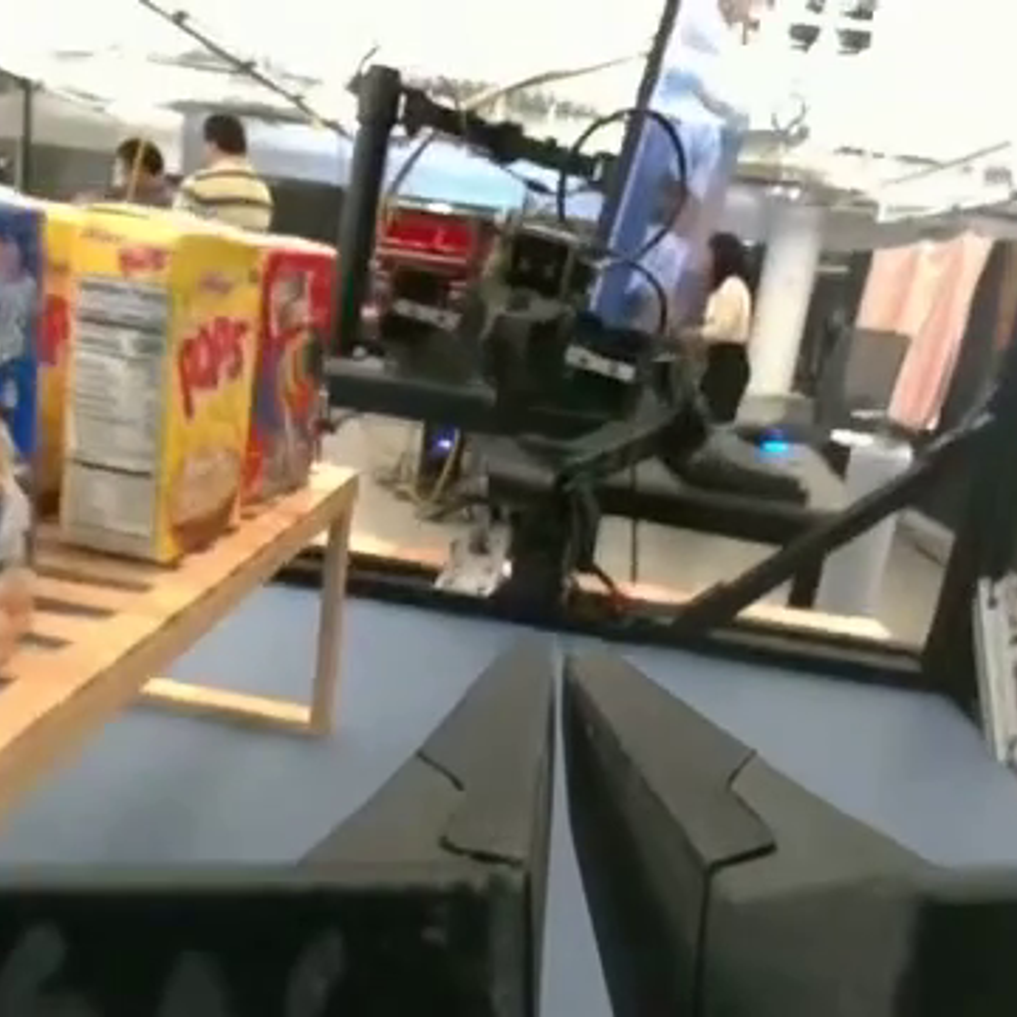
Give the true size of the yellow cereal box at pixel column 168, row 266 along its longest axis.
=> 12.0 cm
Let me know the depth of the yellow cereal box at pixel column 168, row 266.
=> 30.3 cm
